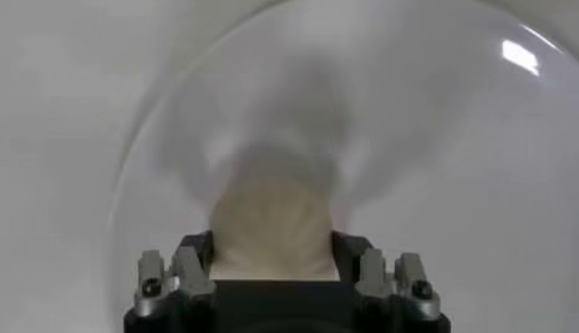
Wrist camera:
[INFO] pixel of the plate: <473, 115>
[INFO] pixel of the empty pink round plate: not in the image
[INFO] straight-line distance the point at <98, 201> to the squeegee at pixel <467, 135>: not in frame
